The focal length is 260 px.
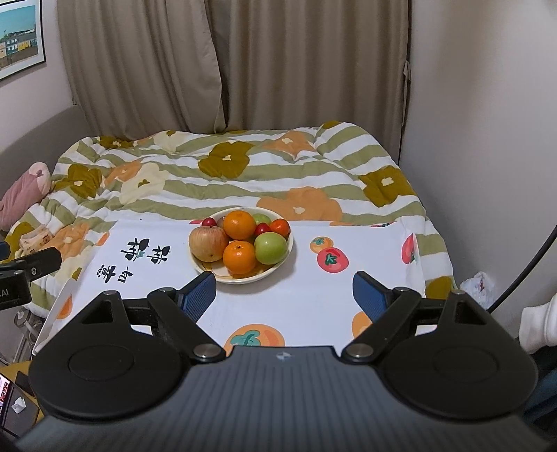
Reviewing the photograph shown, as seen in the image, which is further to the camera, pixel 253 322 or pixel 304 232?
pixel 304 232

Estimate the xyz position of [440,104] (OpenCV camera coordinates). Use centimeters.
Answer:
(70.6, -48.6, 92.3)

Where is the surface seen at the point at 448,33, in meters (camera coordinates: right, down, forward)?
(0.694, -0.750, 0.706)

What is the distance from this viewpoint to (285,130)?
1474mm

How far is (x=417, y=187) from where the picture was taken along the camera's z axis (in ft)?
4.073

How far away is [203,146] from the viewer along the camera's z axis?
124.6cm

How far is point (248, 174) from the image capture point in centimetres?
102.1

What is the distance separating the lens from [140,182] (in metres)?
1.055

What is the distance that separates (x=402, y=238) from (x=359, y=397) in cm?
49.5

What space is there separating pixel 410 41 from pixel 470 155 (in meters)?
0.778

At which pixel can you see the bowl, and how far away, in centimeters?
(284, 259), 43.1 centimeters

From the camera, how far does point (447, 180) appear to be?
37.13 inches

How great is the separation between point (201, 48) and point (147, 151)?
659 millimetres

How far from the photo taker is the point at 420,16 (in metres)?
0.865

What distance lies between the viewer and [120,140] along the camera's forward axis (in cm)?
145.1

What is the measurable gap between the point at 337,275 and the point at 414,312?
0.377 metres

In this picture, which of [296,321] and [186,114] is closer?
[296,321]

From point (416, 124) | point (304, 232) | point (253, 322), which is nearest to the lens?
point (253, 322)
